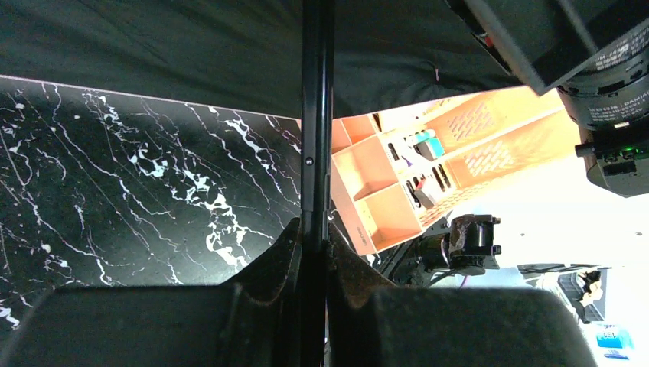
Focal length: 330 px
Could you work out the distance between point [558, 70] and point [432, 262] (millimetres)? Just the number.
478
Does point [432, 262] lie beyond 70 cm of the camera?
no
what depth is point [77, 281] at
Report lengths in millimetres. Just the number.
329
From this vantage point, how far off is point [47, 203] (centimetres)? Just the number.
33.4
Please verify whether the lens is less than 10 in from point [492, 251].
no
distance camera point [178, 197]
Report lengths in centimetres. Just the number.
40.6
